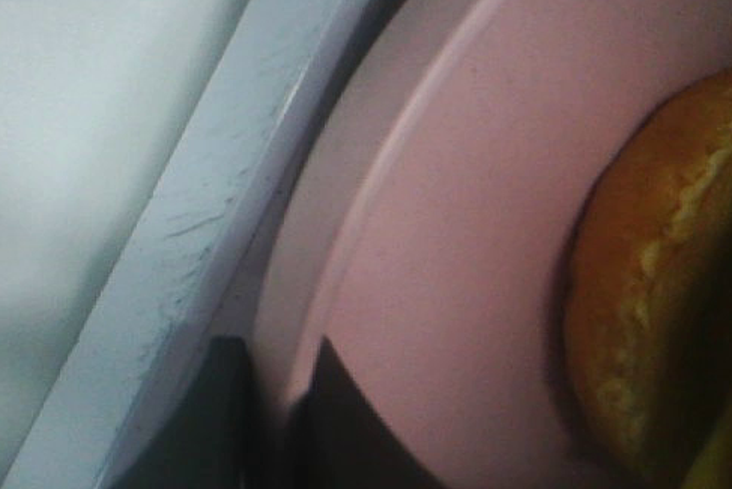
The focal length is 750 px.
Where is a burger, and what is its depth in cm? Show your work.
Position in the image: (659, 316)
Opposite edges: (651, 116), (651, 488)
Apparent span = 488 − 116 = 372 px
Physical span ≈ 6.7 cm
Distance from the camera = focal length × physical span / apparent span = 750 × 6.7 / 372 = 13.5 cm
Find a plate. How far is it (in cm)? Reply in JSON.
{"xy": [456, 209], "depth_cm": 12.4}
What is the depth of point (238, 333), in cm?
12.8
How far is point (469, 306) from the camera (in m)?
0.132
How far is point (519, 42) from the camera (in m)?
0.118
